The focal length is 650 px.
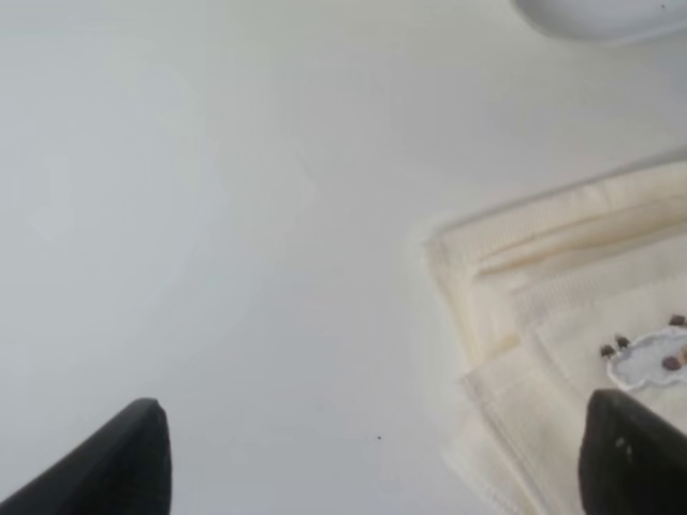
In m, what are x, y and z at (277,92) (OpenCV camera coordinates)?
(-0.024, -0.060, 0.244)

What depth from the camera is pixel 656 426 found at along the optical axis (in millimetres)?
92

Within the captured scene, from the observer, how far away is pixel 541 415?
0.273m

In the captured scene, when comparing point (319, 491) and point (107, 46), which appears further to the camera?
point (319, 491)

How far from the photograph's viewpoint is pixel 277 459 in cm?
29.4

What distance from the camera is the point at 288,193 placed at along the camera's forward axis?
25.6cm

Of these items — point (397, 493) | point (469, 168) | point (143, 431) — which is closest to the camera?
point (143, 431)

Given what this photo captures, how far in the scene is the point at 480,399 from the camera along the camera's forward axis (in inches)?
10.77

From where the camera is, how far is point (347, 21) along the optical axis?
0.233m

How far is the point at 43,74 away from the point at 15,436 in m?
0.167

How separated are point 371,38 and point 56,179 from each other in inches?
5.40

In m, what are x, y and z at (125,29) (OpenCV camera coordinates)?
(-0.080, -0.083, 0.242)

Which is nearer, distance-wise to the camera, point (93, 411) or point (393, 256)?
point (393, 256)

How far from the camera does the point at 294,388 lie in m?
0.282

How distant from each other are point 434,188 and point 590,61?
2.72 inches

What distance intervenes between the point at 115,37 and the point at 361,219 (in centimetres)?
11.4

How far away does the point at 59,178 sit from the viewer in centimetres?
26.4

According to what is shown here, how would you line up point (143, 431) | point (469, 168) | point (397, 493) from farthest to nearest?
point (397, 493) > point (469, 168) > point (143, 431)

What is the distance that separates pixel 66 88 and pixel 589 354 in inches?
9.02

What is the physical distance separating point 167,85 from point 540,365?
18.3cm

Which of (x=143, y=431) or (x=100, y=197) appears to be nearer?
(x=143, y=431)

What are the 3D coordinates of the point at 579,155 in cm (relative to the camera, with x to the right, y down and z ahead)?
(8.6, -3.6, 23.9)

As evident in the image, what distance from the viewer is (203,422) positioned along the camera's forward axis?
293 mm
